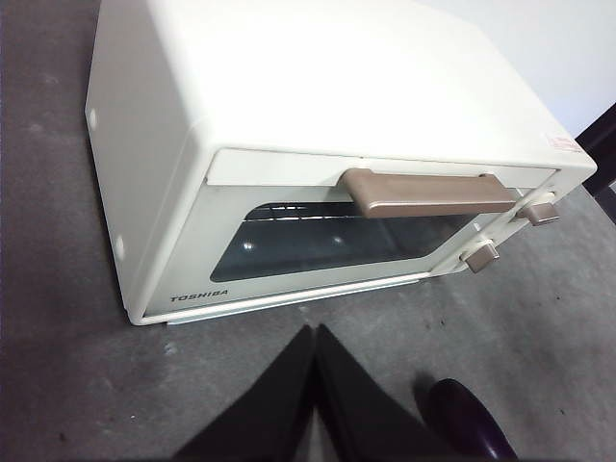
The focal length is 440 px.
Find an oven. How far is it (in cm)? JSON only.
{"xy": [327, 144], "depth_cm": 21.2}
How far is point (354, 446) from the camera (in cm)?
6.7
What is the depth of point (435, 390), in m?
0.386
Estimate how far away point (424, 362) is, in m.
0.436
